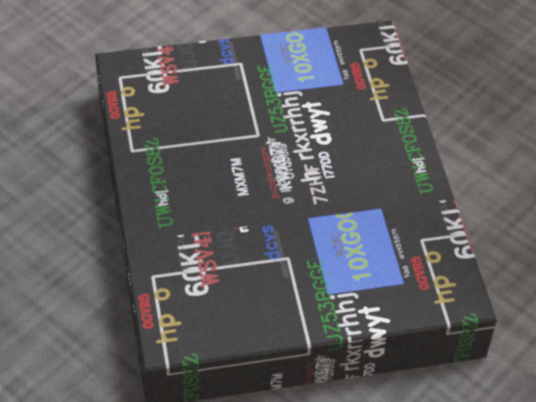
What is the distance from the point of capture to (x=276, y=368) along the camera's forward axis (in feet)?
1.43

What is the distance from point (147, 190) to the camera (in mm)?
468

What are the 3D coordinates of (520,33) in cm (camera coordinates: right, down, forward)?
(10.3, -6.8, 55.5)

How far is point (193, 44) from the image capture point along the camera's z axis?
1.680 ft

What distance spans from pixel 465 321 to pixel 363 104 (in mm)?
98

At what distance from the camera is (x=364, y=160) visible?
18.85 inches

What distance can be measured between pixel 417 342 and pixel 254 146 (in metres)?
0.09

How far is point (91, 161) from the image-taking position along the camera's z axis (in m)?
0.51

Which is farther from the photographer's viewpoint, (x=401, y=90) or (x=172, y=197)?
(x=401, y=90)

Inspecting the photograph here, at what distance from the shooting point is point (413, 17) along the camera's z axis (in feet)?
1.84

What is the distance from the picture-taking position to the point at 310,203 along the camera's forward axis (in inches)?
18.35

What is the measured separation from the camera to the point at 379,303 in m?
0.44

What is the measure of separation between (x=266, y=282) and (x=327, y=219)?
0.110 ft

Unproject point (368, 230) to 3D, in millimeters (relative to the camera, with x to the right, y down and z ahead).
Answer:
(34, 10, 459)

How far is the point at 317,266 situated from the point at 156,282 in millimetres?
53

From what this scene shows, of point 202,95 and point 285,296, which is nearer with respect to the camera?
point 285,296

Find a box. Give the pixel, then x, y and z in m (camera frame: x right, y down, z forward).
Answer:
[285, 214], at (0.006, 0.005, 0.463)

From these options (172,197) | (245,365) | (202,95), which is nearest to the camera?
(245,365)
